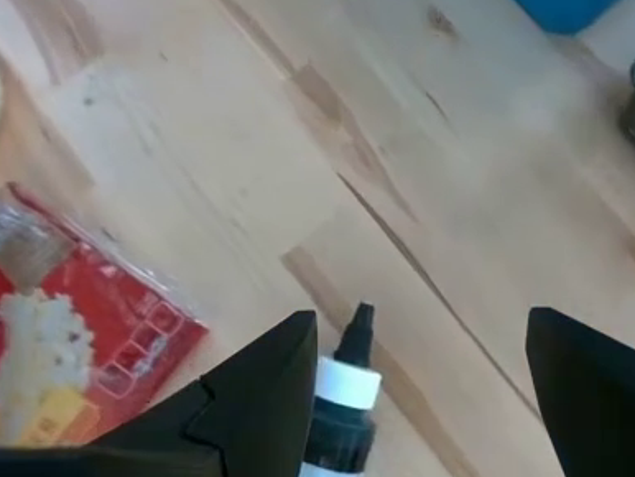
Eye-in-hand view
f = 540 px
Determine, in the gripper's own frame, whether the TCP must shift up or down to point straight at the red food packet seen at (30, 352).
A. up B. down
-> B
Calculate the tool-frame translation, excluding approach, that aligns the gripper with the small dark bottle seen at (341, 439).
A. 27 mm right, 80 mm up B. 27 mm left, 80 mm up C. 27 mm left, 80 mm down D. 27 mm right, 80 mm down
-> C
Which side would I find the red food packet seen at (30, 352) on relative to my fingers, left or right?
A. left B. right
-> A
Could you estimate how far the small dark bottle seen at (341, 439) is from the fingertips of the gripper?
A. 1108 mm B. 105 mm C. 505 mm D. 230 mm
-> B
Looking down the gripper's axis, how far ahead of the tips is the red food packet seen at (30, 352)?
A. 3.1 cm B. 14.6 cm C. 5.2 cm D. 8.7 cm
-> D
